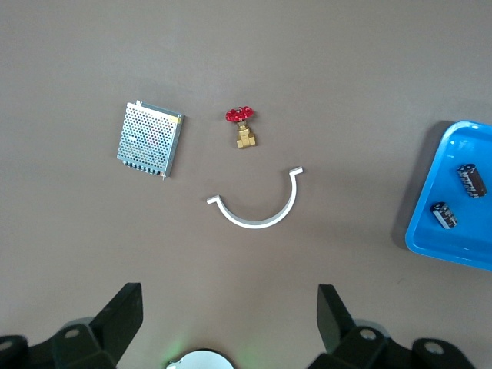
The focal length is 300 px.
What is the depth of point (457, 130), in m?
0.543
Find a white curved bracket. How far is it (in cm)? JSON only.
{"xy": [254, 224], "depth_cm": 60.5}
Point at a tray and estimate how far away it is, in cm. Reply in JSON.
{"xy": [465, 244], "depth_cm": 60.3}
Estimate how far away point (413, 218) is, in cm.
56.9
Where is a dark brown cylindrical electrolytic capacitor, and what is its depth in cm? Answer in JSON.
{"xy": [472, 181], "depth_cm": 54.9}
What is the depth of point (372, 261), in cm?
62.6
